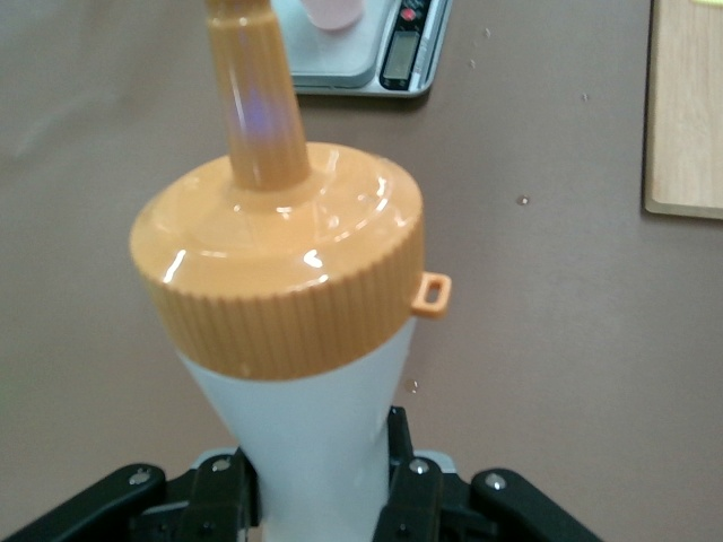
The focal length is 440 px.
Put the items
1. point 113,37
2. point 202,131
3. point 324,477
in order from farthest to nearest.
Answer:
point 113,37 → point 202,131 → point 324,477

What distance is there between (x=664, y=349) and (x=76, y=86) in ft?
2.205

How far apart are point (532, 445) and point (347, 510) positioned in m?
0.219

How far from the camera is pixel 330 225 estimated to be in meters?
0.073

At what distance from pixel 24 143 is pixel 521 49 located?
0.571 meters

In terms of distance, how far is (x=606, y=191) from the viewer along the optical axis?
0.342m

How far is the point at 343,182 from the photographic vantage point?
0.081 metres

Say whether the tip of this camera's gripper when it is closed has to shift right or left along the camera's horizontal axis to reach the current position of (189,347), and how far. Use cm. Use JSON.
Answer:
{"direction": "left", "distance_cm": 1.9}

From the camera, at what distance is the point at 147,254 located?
72 millimetres

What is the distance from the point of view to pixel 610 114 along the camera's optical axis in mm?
363

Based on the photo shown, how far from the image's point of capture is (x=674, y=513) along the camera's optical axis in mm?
264

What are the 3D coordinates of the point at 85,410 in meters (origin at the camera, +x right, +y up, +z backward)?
(-0.246, -0.121, -0.381)

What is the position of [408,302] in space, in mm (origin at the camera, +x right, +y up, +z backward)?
(8, -5, -80)

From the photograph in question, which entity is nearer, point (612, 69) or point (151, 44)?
point (612, 69)

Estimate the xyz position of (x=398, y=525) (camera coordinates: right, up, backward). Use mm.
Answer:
(7, -51, -87)

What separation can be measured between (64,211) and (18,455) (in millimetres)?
244

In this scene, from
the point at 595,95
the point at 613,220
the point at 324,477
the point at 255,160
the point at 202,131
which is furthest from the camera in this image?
the point at 202,131

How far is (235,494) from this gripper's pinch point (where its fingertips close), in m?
0.064

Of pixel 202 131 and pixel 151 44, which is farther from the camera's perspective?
pixel 151 44

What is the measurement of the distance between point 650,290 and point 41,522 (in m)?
0.352

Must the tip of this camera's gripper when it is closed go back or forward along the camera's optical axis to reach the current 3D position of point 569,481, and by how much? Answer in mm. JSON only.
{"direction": "forward", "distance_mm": 118}

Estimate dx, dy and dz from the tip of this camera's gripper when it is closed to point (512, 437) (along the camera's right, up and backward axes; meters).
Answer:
(0.112, -0.053, -0.134)

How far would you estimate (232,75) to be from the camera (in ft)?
0.219

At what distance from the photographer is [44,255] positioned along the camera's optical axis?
0.455 m

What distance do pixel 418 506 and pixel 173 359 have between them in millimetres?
336

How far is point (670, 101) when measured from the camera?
1.114ft

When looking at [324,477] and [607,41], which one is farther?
[607,41]
